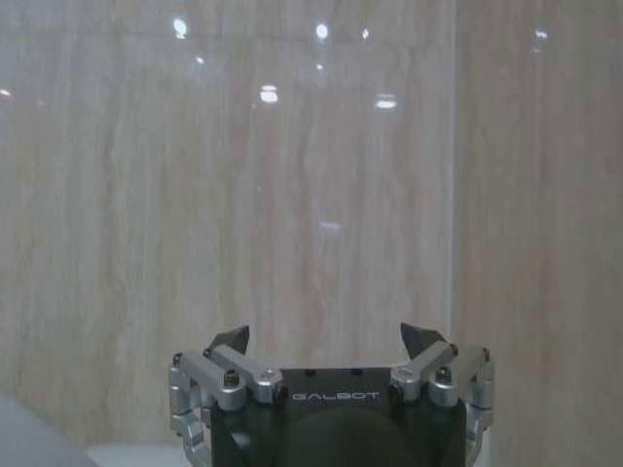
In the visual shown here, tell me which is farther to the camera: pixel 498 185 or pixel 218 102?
pixel 218 102

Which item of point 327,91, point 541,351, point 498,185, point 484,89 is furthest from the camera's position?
point 327,91

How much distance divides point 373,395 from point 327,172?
541 millimetres

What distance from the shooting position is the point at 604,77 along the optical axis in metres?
0.316

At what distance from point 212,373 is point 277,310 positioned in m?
0.525

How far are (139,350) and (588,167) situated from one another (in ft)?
2.500

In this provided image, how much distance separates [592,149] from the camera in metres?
0.324

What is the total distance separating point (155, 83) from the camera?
651 millimetres

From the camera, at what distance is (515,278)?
0.438 meters

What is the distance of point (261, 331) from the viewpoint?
65.4cm

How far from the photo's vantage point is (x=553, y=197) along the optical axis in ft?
1.221

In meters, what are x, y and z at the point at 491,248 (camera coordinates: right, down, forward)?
(0.285, 0.013, 0.502)

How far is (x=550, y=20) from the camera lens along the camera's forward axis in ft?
1.275

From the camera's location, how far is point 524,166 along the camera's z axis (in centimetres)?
42.7

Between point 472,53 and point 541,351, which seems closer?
point 541,351

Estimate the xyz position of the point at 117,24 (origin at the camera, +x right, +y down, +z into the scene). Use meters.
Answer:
(-0.401, -0.328, 0.647)

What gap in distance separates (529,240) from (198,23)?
65.9 cm

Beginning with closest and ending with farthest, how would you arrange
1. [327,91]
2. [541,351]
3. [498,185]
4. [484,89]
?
[541,351], [498,185], [484,89], [327,91]

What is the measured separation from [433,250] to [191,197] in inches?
19.96

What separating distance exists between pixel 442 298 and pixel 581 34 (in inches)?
15.72

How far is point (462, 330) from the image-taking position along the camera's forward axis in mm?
589

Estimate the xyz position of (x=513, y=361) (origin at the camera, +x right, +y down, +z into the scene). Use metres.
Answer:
(0.279, 0.129, 0.435)

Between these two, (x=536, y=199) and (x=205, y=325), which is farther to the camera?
(x=205, y=325)
